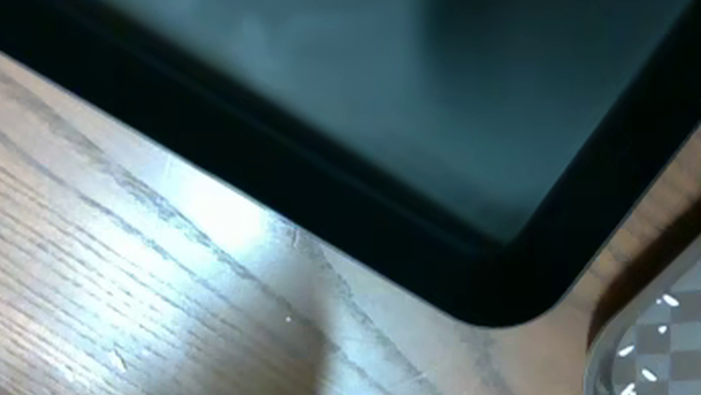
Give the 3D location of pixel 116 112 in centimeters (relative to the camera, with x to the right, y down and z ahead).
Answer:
(-7.1, -2.6, 20.3)

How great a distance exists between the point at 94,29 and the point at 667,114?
0.19 m

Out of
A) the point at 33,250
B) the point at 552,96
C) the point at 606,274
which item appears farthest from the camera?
the point at 33,250

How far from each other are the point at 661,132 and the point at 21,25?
0.21 metres

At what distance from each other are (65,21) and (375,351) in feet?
0.54

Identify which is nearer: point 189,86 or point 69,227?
point 189,86

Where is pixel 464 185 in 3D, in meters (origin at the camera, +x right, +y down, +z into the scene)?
(0.040, -0.004, 0.230)

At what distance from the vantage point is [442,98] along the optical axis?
22.2 centimetres

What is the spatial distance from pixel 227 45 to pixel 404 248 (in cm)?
9.1

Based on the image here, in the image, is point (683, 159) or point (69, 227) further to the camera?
point (69, 227)

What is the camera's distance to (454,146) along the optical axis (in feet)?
0.74

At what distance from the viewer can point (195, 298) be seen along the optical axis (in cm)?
25.9

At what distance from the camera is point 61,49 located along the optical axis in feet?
0.71

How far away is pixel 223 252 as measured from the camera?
0.25 m

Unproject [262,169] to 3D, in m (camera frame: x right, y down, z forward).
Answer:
(-0.029, -0.009, 0.221)

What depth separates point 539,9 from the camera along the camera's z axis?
0.688 feet

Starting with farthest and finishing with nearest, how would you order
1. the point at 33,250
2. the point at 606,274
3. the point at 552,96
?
1. the point at 33,250
2. the point at 606,274
3. the point at 552,96

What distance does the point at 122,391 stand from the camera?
275 mm

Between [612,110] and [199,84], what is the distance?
0.460ft

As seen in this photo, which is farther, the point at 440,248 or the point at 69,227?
the point at 69,227

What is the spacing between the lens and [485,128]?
0.22 meters

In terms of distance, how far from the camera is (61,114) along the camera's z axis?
0.24 metres

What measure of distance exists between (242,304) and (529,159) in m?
0.12
